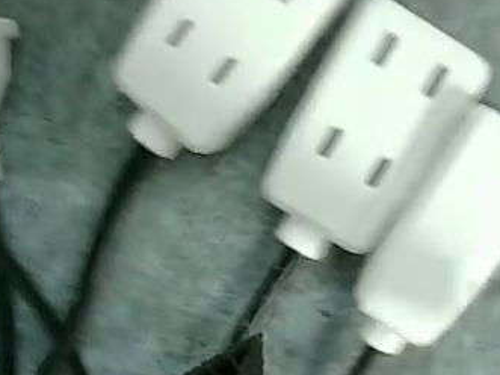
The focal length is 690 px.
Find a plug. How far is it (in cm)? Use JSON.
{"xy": [363, 136], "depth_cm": 14.6}
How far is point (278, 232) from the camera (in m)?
0.16
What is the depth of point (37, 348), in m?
0.18
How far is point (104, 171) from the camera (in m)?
0.17
